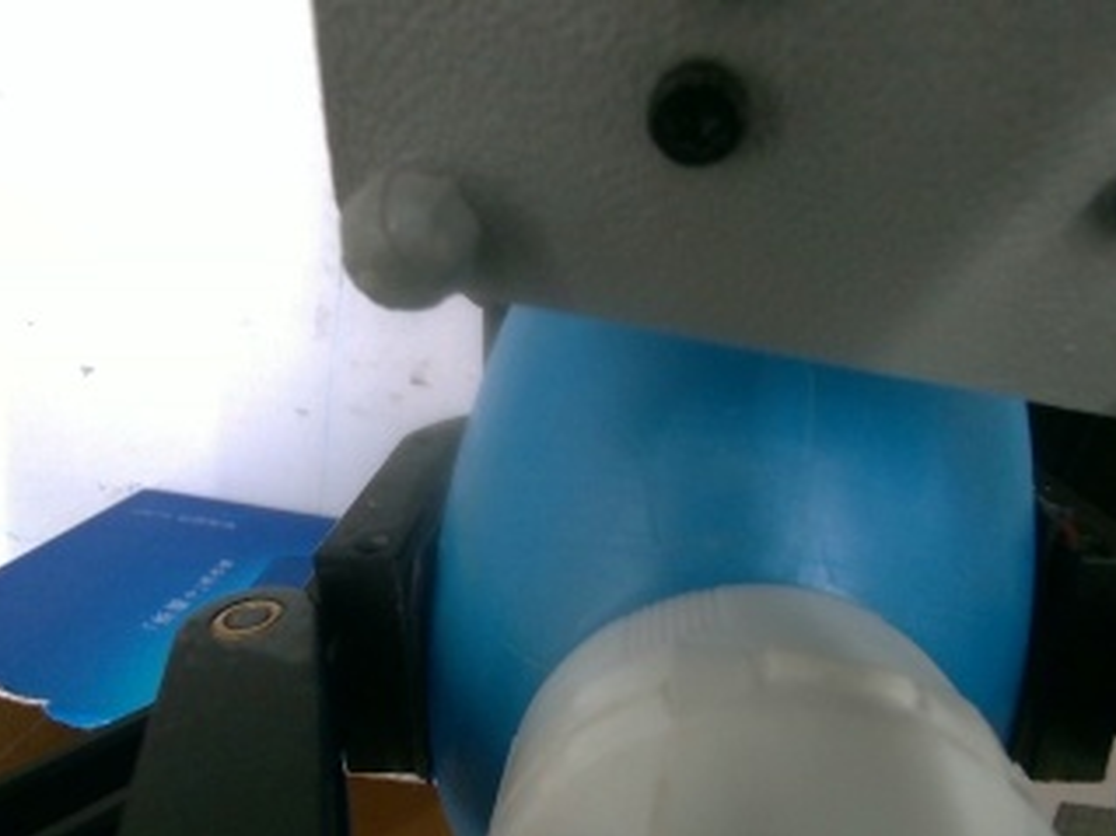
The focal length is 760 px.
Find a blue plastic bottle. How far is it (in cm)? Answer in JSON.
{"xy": [680, 466], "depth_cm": 6.9}
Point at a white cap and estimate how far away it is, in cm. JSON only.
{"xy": [746, 715], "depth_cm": 5.1}
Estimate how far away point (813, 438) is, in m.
0.069
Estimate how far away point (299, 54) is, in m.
0.319
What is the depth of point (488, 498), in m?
0.076
